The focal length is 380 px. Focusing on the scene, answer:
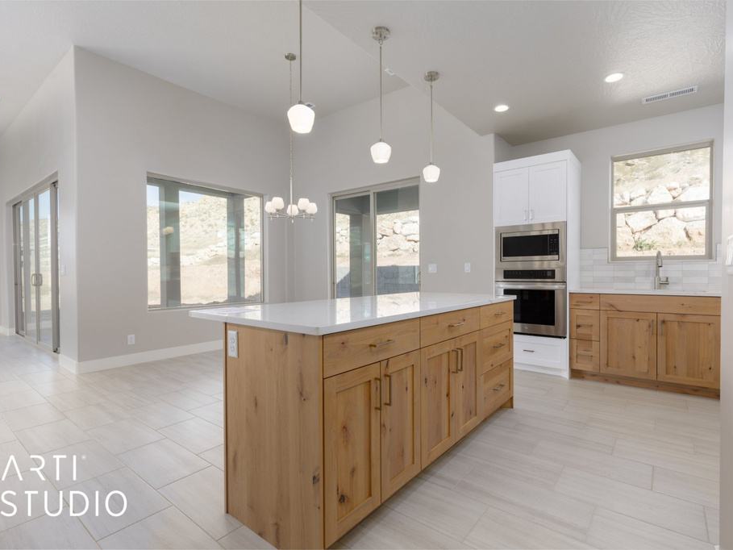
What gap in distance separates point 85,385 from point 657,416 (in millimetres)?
4881

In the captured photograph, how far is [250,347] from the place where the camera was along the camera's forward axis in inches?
61.7

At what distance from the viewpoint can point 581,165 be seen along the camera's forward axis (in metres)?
4.27

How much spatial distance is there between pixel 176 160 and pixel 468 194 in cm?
368

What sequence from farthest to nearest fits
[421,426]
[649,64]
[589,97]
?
[589,97] > [649,64] > [421,426]

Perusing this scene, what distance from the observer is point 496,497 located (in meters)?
1.77

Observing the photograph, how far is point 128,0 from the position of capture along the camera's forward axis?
337 centimetres

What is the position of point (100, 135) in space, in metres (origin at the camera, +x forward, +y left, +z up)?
(4.23, 2.87, 1.51)

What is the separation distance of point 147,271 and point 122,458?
114 inches

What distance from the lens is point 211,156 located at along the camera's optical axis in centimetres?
529

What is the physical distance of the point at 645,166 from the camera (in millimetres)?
3975

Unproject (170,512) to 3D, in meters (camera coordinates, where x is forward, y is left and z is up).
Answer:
(1.73, 0.87, -1.06)

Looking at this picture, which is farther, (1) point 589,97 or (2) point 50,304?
(2) point 50,304

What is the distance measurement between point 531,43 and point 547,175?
158cm

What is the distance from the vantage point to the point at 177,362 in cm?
458

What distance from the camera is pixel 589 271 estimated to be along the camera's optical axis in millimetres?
4230

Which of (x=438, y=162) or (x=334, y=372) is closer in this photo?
(x=334, y=372)

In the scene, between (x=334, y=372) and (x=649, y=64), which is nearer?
(x=334, y=372)

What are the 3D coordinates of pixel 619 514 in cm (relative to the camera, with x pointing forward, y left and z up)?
(163, -112, -106)

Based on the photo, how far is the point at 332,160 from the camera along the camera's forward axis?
235 inches

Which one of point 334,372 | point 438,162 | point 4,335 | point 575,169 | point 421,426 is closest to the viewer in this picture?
point 334,372

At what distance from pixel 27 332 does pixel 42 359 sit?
1864 millimetres

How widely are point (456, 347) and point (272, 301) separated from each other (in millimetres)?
4538
